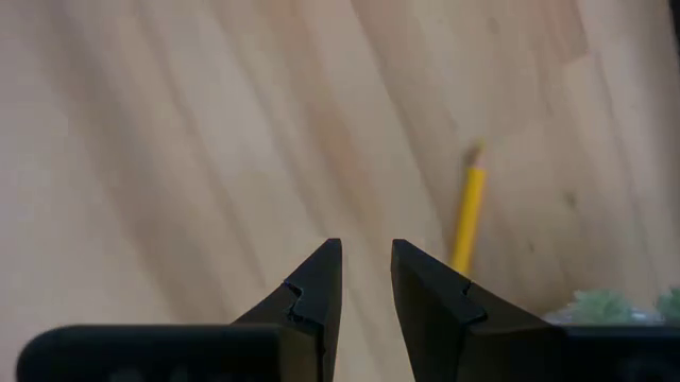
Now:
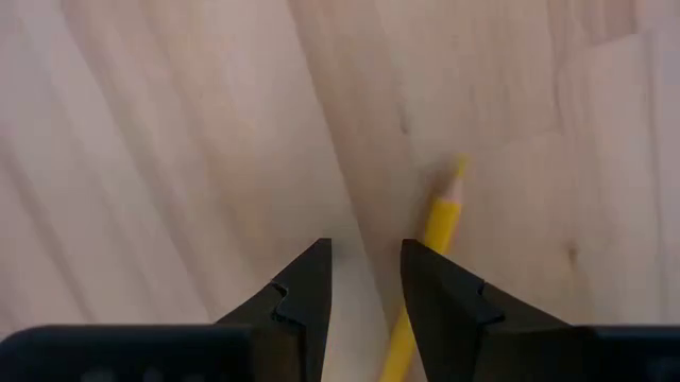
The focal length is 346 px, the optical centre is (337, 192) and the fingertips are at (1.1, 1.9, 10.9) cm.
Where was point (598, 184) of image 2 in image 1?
[582, 154]
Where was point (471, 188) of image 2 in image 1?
[494, 161]
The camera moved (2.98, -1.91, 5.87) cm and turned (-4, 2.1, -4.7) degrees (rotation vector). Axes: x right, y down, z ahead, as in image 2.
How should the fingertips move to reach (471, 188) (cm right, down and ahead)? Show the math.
Match in image 1: (494, 161)
Lens distortion: small
Corrected for the turn = (494, 161) rotated by (4, -2.1, 4.7) degrees = (483, 150)
Disparity in y = 150 − 188 = -38 px
Pixels from centre = 150 − 192 = -42 px
Depth = (focal length × move down − pixels from centre × move ahead) / disparity = (346 × (-1.91) − (-42) × 5.87) / (-38) = (-660.86 − (-246.54)) / (-38) = -414.32 / (-38) = 10.9 cm
Right of the camera = (x − centre x) × depth / focal length = (471 − 337) × 10.9 / 346 = 4.2 cm
Down from the camera = (y − centre y) × depth / focal length = (188 − 192) × 10.9 / 346 = -0.1 cm
Offset = (right, down, depth) − fingertips = (4.2, -0.1, 10.9) − (1.1, 1.9, 10.9) = (3.1, -2.0, 0.0) cm
If I closed now, would that point be between the fingertips? no
